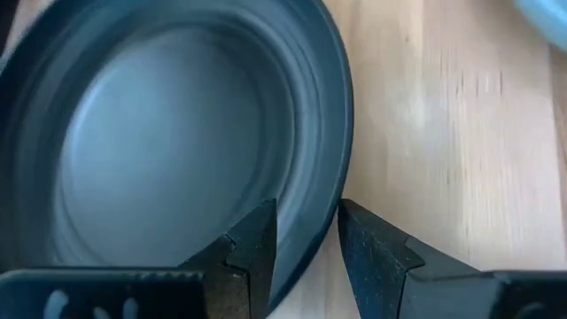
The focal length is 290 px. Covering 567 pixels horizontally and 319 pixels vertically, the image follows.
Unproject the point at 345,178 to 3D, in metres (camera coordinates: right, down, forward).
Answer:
(0.022, 0.006, 0.107)

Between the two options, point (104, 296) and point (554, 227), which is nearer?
point (104, 296)

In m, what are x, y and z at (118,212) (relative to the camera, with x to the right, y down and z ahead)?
(-0.085, 0.026, 0.145)

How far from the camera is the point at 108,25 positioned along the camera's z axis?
0.533 feet

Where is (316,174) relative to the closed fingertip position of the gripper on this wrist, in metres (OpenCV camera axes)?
(0.002, -0.014, 0.005)

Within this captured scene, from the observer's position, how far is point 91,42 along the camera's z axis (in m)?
0.17

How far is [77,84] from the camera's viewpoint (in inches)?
6.58

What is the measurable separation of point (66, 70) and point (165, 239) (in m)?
0.12

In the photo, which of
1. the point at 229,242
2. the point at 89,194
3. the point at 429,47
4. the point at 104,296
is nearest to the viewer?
the point at 104,296

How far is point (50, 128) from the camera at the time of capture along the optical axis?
166 mm

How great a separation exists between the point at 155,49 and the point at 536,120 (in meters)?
0.18

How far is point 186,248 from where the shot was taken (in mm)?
131

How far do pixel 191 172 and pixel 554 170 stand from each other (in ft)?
0.48

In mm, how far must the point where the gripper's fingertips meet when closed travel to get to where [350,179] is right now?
23

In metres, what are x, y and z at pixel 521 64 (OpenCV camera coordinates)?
(0.094, -0.039, 0.113)

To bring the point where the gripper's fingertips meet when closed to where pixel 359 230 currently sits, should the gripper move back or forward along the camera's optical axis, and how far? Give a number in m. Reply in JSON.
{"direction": "back", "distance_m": 0.027}

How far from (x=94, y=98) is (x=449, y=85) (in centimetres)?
18.6

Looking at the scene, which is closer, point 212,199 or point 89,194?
point 212,199

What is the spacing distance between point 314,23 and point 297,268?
10.0 centimetres

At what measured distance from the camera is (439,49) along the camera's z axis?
12.2 cm

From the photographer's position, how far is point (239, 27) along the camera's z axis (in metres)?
0.14

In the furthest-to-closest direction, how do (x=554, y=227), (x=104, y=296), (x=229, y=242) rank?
(x=554, y=227)
(x=229, y=242)
(x=104, y=296)

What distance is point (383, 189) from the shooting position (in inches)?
4.59

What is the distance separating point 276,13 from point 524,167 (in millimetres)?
120

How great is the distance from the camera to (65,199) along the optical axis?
15.6 cm

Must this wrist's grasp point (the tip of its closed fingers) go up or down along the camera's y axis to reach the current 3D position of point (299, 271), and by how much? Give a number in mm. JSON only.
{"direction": "down", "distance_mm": 20}

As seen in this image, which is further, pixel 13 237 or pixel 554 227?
pixel 13 237
